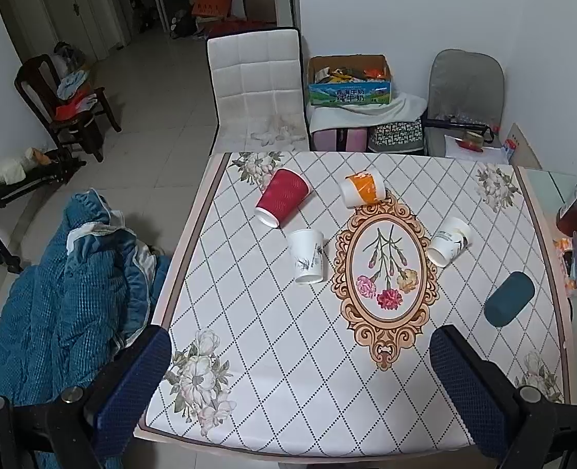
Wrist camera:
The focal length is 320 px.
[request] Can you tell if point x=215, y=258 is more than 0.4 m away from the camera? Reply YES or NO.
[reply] YES.
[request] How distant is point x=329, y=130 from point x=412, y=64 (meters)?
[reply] Straight line: 0.52 m.
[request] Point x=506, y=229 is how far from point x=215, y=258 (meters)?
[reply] Just about 0.68 m.
